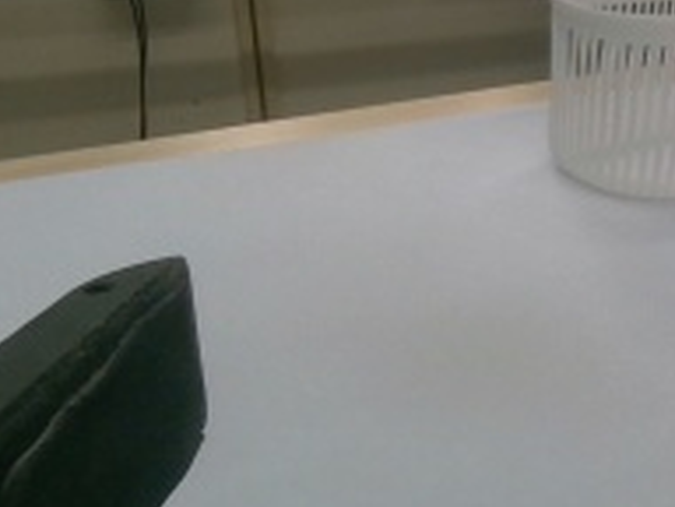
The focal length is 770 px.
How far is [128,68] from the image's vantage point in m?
1.480

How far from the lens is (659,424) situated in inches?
9.13

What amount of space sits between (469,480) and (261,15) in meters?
1.417

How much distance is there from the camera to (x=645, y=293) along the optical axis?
0.295 m

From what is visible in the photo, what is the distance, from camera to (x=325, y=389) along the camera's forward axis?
26.4 centimetres

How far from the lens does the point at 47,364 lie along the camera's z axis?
7.1 centimetres

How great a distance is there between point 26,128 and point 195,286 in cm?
127.3

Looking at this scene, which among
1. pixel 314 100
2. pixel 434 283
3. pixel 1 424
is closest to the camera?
pixel 1 424

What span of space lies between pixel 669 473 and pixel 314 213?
213 millimetres

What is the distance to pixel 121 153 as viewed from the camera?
1.698 ft

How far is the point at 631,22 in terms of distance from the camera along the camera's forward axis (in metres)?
0.319

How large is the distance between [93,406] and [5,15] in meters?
1.468

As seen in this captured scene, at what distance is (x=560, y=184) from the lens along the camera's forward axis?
38.7 cm

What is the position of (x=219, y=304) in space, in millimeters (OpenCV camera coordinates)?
(-44, 20, 315)

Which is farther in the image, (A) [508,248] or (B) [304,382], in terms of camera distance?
(A) [508,248]

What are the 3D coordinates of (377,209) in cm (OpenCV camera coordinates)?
(2.1, -2.1, 37.5)

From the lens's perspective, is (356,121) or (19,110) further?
(19,110)

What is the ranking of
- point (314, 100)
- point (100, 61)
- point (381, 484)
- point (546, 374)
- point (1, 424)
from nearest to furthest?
1. point (1, 424)
2. point (381, 484)
3. point (546, 374)
4. point (100, 61)
5. point (314, 100)

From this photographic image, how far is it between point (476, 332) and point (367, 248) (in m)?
0.078

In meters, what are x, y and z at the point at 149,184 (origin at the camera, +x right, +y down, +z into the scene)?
(-0.094, -0.036, 0.416)

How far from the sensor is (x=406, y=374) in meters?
0.267

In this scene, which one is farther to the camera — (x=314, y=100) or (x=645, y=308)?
(x=314, y=100)

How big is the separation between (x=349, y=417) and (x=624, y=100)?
201 mm
